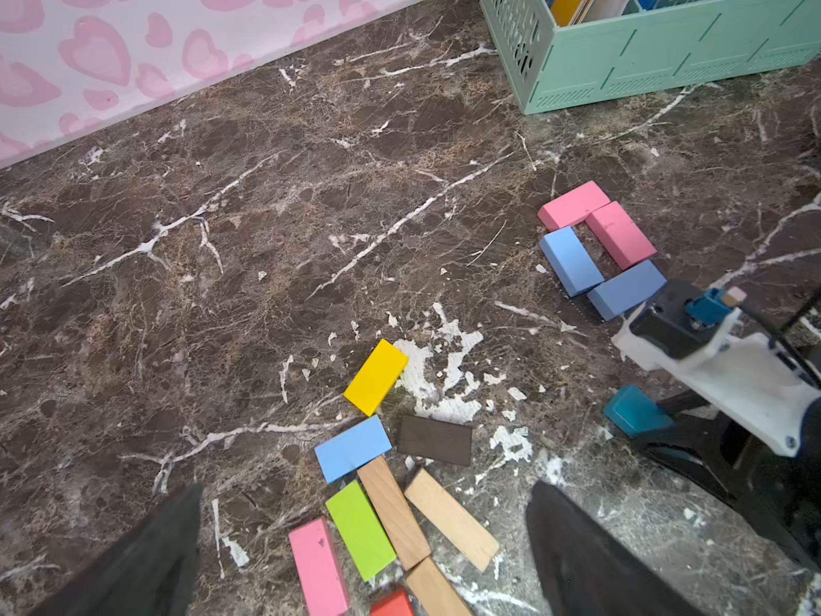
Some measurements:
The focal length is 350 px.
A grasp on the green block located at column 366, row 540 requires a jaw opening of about 0.031 m.
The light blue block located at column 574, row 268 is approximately 0.035 m in width.
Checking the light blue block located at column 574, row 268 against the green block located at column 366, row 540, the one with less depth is the green block.
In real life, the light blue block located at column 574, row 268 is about 0.061 m long.
